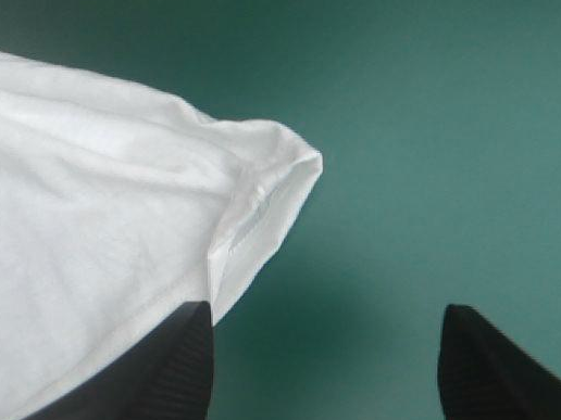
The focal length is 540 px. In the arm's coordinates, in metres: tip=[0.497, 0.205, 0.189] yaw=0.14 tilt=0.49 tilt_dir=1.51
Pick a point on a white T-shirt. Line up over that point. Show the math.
White T-shirt: at (128, 204)
Going straight down, the gripper lands at: (298, 308)
Gap right in the picture: about -0.068 m
Gap up in the picture: about 0.039 m
Picture right, in the arm's axes = (cos(yaw), sin(yaw)) = (cos(0.14), sin(0.14)) = (0.990, 0.140)
Picture up, in the arm's axes = (-sin(yaw), cos(yaw)) = (-0.140, 0.990)
Move = gap right * picture right + gap up * picture up = -0.068 * (0.990, 0.140) + 0.039 * (-0.140, 0.990) = (-0.073, 0.029) m
New position = tip + move = (0.497, 0.205) + (-0.073, 0.029) = (0.424, 0.234) m
Length of the move = sqrt((-0.073)^2 + 0.029^2) = 0.079 m
Lined up to begin with (within 0.02 m)? 0.079 >= 0.02, so no
